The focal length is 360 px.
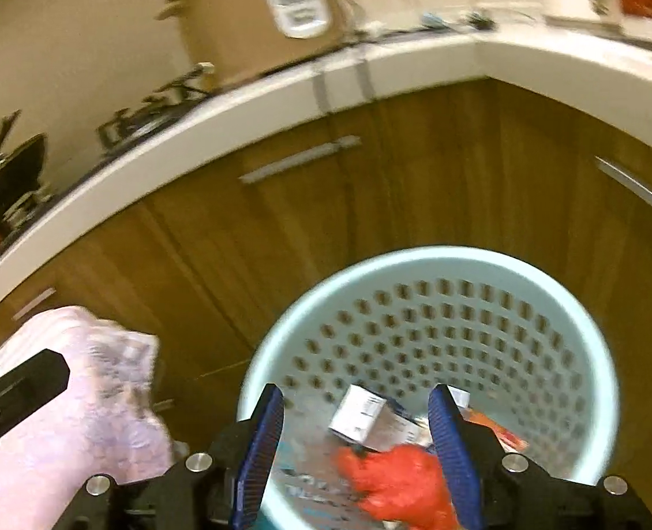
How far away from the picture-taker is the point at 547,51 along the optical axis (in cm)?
22.5

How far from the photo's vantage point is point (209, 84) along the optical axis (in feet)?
1.764

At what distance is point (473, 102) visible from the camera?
1.271 ft

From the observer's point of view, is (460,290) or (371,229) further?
(371,229)

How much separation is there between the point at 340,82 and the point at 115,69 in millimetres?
796

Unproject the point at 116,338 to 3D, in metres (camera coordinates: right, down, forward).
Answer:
(-0.257, 0.080, 0.371)

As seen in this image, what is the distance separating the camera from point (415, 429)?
12.50 inches

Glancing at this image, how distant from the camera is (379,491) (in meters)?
0.278

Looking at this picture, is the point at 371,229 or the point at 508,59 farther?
the point at 371,229

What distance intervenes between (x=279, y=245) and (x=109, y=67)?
799 mm

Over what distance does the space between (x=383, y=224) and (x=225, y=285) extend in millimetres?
243

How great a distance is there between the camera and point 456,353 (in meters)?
0.368

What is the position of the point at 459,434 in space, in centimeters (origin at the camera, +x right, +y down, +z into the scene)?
(3.6, 4.5, 8.3)

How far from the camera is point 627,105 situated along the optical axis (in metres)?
0.164

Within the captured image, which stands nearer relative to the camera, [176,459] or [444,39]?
[176,459]

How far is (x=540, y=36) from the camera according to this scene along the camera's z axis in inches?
11.66

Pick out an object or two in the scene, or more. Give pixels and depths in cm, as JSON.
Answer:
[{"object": "crumpled red plastic bag", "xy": [405, 482], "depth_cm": 27.3}, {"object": "light blue perforated basket", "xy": [532, 274], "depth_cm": 25.3}]

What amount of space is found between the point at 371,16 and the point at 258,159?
0.675 meters
